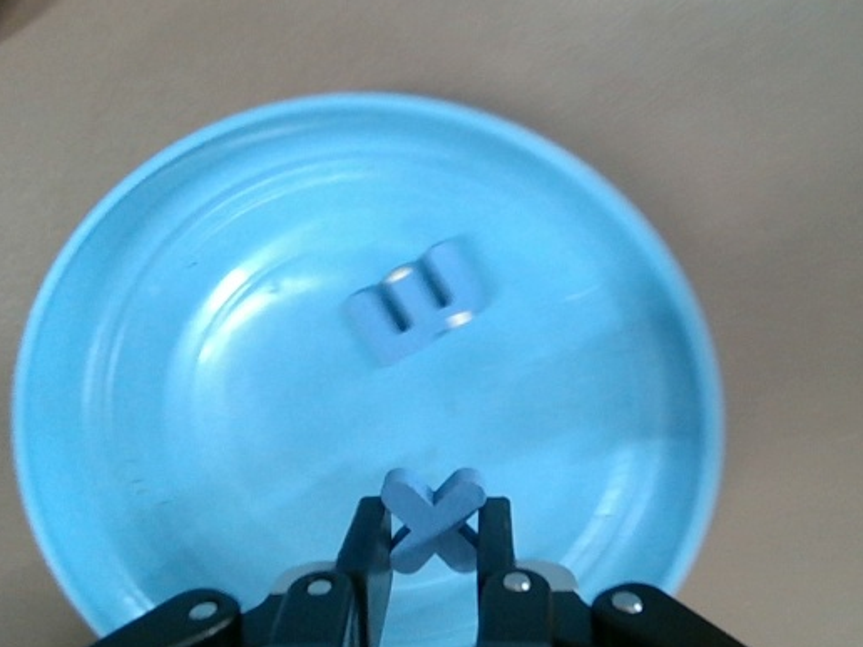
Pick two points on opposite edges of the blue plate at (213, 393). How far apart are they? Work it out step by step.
Actual size ~ 19.0 cm
Opposite edges: (15, 379), (704, 327)
Size in pixels = sqrt((704 - 15)**2 + (379 - 327)**2) = 691 px
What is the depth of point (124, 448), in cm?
19.8
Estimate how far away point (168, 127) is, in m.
0.190
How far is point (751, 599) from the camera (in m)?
0.229
